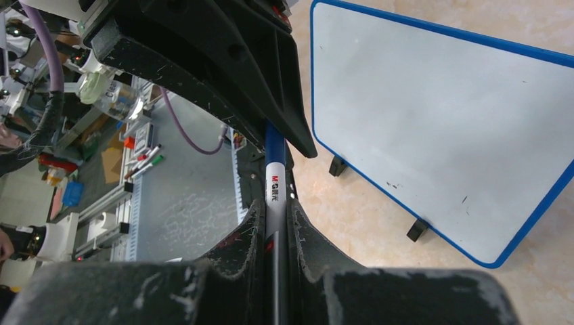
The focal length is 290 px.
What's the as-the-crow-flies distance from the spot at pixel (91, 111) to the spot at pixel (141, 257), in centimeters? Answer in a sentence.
The estimated distance from the spot at pixel (141, 257) to the spot at pixel (91, 111) is 301.8cm.
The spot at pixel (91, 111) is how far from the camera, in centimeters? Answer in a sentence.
Seen from the camera, the spot at pixel (91, 111) lies at a depth of 304.8cm.
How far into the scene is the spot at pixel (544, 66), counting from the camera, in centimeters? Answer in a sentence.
The distance from the camera to the spot at pixel (544, 66) is 18.6cm.
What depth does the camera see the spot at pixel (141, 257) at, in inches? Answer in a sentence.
The spot at pixel (141, 257) lies at roughly 27.1in from the camera.
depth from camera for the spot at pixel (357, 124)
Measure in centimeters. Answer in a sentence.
In this image, the depth of the spot at pixel (357, 124) is roughly 37.2cm.
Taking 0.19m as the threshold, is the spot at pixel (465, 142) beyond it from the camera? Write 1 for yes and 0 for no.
1
